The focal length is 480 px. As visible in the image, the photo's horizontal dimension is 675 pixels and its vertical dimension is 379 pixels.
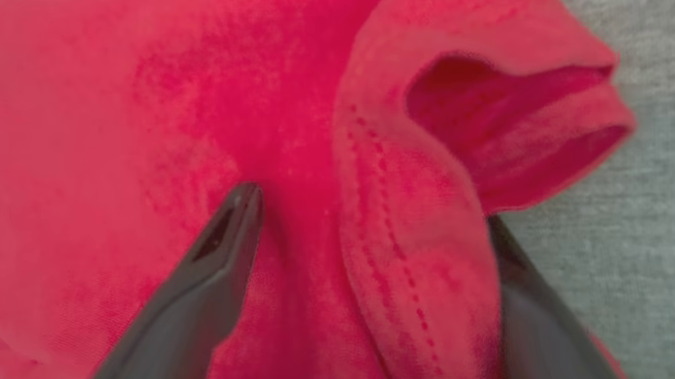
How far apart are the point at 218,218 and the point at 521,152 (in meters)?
0.059

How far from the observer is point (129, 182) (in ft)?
0.413

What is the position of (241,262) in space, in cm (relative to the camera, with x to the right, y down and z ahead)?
(-1.8, 1.3, 8.9)

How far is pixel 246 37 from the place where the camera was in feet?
0.331

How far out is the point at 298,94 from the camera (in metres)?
0.101

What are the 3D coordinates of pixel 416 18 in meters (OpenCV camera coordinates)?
(0.014, -0.030, 0.082)

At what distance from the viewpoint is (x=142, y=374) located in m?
0.066

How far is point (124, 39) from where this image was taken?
114 mm

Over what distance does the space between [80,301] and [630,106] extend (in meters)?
0.148

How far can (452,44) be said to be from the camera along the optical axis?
77 millimetres

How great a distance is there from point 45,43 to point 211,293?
0.308 feet

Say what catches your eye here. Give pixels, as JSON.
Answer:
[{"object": "red hem", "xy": [416, 264]}]

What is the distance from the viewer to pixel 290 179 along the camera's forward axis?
105 millimetres

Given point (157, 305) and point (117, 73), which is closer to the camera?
point (157, 305)

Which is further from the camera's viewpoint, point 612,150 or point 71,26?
point 71,26

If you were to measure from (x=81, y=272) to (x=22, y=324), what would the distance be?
0.033 meters

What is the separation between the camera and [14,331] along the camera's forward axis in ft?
0.507
